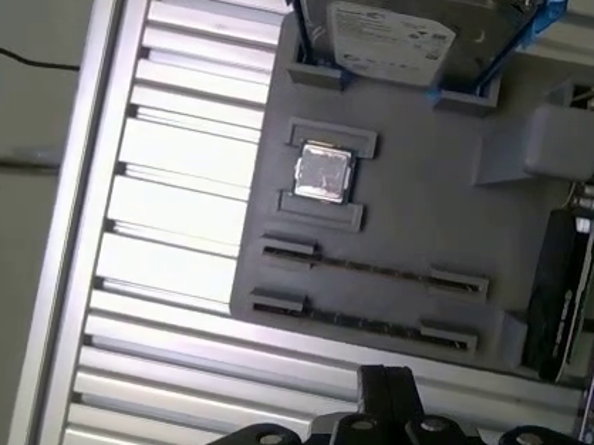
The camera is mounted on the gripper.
- lens-to-point (303, 9) distance (cm): 26.8
- true distance point (303, 9) to point (481, 198) (cm): 17.0
- point (78, 47) z-depth (cm): 123.5
- point (449, 188) depth from viewpoint (cm): 35.8
- viewer distance to point (579, 263) (cm): 28.2
